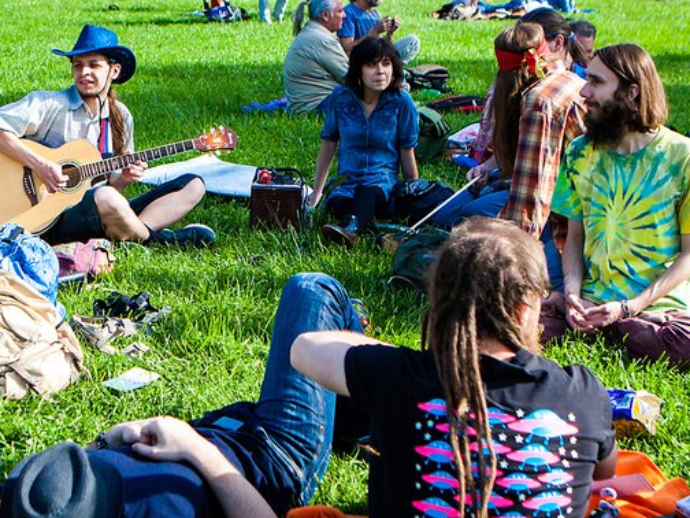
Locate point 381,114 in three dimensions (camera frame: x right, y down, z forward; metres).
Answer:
(0.21, -0.89, 7.14)

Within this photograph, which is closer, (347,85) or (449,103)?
(347,85)

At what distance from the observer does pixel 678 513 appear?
388 cm

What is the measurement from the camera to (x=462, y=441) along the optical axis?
2.75m

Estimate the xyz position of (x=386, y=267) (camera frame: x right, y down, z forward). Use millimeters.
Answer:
(215, 48, 6210)

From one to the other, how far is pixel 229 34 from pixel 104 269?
1061 centimetres

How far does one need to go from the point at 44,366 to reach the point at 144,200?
7.58 ft

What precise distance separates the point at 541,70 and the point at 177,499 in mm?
3215

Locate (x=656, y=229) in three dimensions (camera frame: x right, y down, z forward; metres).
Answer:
(1.31, -0.12, 5.11)

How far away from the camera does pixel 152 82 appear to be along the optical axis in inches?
467

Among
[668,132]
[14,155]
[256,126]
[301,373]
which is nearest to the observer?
[301,373]

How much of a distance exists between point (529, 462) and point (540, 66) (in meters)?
3.18

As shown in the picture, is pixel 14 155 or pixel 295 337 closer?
pixel 295 337

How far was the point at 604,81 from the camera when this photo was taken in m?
5.09

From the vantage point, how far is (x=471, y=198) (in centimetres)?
664

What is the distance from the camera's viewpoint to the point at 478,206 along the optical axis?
6.30 metres

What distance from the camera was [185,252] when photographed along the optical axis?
6.41m

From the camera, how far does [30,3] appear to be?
21.6 m

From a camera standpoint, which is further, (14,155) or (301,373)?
(14,155)

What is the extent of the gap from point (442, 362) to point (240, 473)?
86 cm

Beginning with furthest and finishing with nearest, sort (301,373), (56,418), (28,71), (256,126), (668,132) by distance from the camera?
(28,71), (256,126), (668,132), (56,418), (301,373)

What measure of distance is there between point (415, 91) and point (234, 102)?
1862mm

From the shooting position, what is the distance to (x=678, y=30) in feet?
56.8
